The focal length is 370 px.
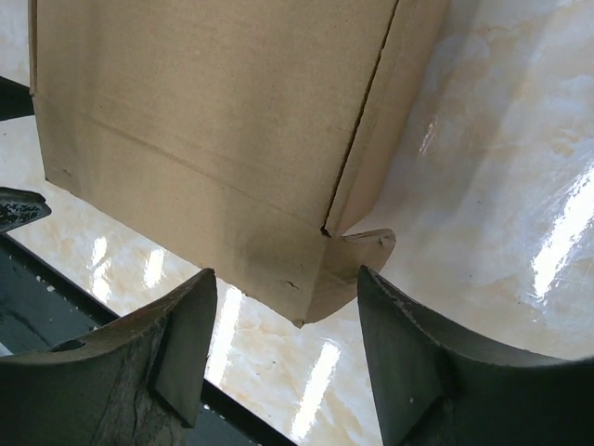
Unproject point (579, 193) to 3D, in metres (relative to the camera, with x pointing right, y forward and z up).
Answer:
(0.106, 0.134, 0.012)

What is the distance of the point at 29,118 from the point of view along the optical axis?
0.931ft

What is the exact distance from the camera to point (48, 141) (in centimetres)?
19.5

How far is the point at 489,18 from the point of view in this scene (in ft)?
0.442

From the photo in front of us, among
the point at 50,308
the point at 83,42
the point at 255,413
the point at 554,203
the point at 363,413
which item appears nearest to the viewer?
the point at 554,203

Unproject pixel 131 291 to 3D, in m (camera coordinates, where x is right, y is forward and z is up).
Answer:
(-0.125, 0.274, -0.049)

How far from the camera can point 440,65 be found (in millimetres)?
146

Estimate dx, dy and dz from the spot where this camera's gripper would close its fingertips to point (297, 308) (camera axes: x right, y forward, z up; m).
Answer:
(0.004, 0.001, -0.014)

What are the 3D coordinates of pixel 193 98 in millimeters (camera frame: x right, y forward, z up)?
(-40, 141, 49)

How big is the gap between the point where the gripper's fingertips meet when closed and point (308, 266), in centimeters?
1.5

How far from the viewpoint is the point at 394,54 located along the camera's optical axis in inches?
4.18

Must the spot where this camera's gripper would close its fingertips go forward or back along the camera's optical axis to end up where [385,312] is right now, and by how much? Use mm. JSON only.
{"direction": "back", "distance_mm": 43}

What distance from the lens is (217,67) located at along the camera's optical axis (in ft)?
0.436

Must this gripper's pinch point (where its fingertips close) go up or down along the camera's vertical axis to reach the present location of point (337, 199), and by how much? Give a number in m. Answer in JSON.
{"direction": "up", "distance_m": 0.029}

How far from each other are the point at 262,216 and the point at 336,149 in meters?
0.040

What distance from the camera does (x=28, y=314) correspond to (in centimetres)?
34.9

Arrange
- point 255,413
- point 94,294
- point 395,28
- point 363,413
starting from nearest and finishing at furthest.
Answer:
point 395,28
point 363,413
point 255,413
point 94,294

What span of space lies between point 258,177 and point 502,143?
0.097 m

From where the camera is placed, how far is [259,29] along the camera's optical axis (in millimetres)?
122

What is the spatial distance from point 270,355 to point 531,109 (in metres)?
0.184

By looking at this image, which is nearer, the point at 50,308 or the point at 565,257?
the point at 565,257

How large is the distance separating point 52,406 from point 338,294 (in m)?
0.115

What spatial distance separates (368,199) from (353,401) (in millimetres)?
121

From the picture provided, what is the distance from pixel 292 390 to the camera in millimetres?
222

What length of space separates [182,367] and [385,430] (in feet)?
0.200

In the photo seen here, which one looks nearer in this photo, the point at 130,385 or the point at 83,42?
the point at 130,385

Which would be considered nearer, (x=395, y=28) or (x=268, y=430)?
(x=395, y=28)
